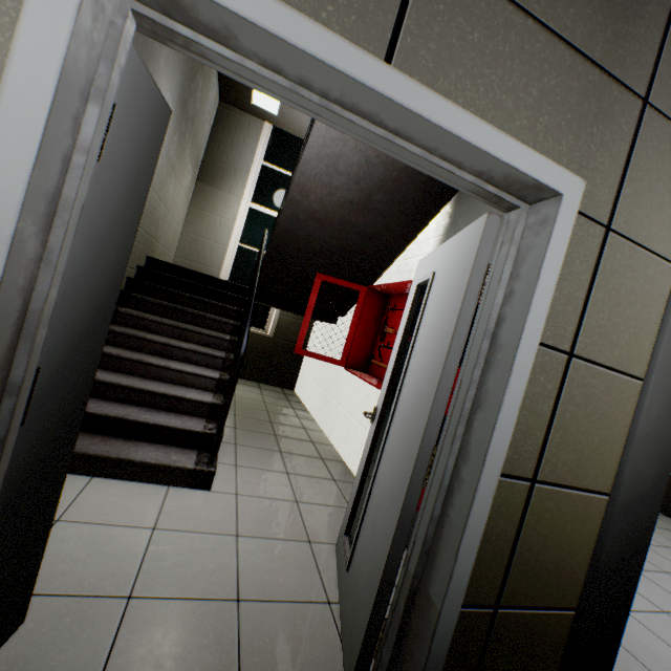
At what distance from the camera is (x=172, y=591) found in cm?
164

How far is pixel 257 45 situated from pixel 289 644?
2285 millimetres

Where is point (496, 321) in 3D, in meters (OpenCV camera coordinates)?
(0.60, -0.05, 1.25)

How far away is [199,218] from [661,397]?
694 centimetres

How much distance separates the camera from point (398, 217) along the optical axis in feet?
11.9

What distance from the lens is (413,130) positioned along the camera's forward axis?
1.03m

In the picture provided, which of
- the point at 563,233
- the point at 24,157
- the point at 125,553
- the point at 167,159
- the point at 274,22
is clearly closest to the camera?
the point at 24,157

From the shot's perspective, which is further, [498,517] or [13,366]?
[498,517]

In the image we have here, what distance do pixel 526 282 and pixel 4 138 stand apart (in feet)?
4.75

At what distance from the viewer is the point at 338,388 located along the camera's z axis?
4887mm

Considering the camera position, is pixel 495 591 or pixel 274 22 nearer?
pixel 274 22

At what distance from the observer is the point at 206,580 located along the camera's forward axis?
1.77m

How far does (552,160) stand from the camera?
3.84 ft

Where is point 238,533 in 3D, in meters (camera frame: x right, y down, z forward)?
(-0.64, 1.30, 2.21)

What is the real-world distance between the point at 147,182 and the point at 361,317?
2.96 m

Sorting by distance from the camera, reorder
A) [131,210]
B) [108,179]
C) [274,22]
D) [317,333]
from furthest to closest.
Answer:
[317,333] > [131,210] > [108,179] > [274,22]

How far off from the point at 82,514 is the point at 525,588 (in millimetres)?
2332

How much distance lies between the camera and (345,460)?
4.01 m

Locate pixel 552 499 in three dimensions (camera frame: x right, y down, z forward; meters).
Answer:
(0.85, 0.64, 1.31)

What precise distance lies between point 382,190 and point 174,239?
14.2 feet

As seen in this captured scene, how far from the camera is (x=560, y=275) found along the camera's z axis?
1226 millimetres

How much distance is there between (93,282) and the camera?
3.70ft

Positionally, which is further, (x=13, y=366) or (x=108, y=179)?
(x=108, y=179)
